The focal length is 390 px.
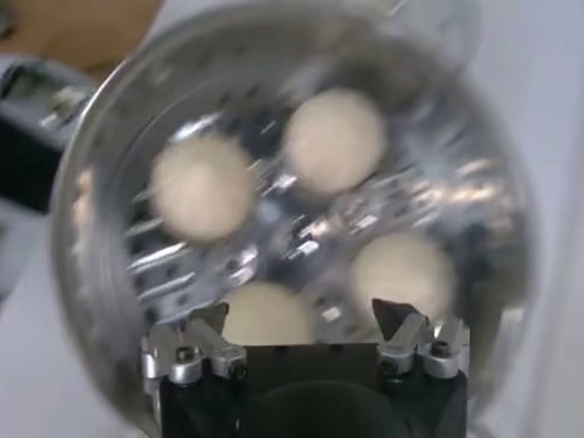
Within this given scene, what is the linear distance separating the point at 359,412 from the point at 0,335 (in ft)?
1.36

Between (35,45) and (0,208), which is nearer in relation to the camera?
(0,208)

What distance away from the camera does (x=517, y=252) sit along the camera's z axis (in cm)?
26.2

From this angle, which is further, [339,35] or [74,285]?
[339,35]

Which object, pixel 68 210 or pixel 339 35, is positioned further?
pixel 339 35

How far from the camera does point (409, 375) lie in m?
0.15

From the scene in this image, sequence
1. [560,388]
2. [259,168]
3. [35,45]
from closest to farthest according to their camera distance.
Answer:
[259,168], [560,388], [35,45]

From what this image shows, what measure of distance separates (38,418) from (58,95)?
0.88 m

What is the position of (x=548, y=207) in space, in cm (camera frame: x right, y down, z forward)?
(34.2, -1.5, 51.8)

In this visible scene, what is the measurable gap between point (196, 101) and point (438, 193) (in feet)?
0.67

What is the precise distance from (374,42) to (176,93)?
150 millimetres

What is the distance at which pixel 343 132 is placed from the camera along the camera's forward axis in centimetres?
28.7

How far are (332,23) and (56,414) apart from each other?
0.43 m

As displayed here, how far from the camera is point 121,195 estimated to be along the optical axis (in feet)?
0.91

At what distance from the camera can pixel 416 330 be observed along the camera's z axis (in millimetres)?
168

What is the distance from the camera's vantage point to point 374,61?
0.30 m

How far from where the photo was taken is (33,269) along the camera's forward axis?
15.95 inches

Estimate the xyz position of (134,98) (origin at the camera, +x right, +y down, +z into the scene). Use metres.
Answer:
(-0.103, -0.079, 0.257)

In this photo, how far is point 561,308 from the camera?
489 millimetres

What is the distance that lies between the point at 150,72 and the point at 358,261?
19.2 cm

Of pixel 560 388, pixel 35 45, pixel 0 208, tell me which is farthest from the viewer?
pixel 35 45

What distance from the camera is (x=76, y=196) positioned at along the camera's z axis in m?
0.23

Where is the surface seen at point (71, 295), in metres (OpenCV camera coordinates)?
(-0.119, 0.042, 0.210)
